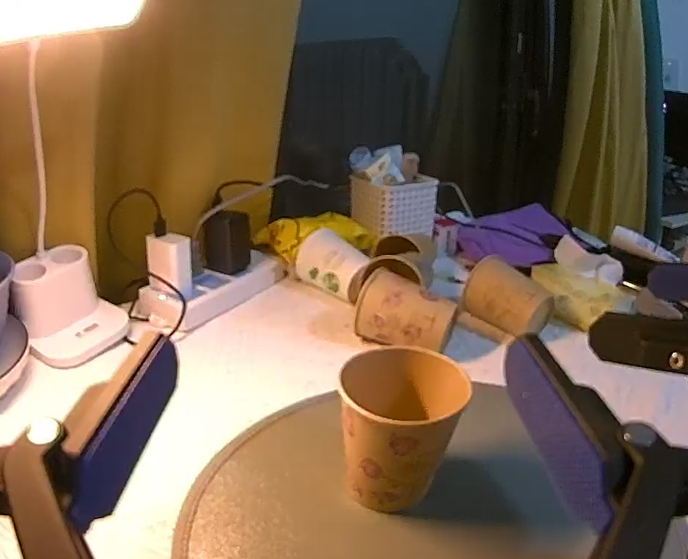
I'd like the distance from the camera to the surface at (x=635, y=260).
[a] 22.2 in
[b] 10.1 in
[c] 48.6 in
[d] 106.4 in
[a] 22.2 in

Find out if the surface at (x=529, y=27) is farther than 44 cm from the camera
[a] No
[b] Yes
[b] Yes

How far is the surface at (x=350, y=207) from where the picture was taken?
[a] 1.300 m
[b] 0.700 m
[b] 0.700 m

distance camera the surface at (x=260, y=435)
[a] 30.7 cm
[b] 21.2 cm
[a] 30.7 cm

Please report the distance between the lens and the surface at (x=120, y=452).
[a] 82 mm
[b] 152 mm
[a] 82 mm

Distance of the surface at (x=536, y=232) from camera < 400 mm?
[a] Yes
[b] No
[b] No

